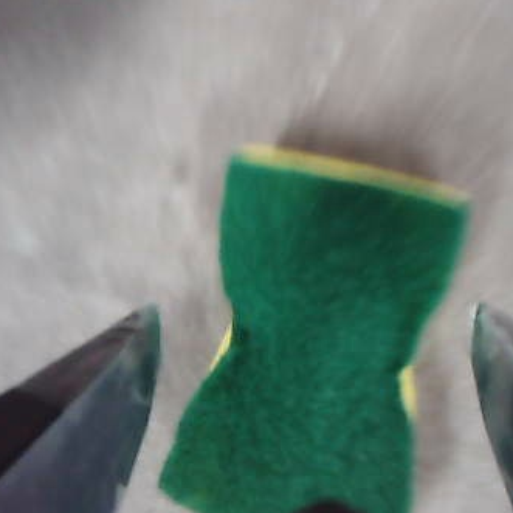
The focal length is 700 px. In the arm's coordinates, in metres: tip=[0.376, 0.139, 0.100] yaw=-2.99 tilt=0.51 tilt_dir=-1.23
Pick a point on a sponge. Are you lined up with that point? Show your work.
Sponge: pixel (338, 251)
Going straight down, the gripper lands at: (336, 311)
Gap right in the image ≈ 0.000 m
Gap up in the image ≈ 0.016 m
Image right, in the arm's axes = (cos(yaw), sin(yaw)) = (cos(-2.99), sin(-2.99)) = (-0.989, -0.151)
Image up, in the arm's axes = (-sin(yaw), cos(yaw)) = (0.151, -0.989)
Move = gap right × image right + gap up × image up = 0.000 × (-0.989, -0.151) + 0.016 × (0.151, -0.989) = (0.002, -0.016) m
New position = tip + move = (0.376, 0.139) + (0.002, -0.016) = (0.378, 0.123) m
Length of the move = √(0.002² + (-0.016)²) = 0.016 m
Lined up (within 0.02 m)? 0.016 < 0.02, so yes
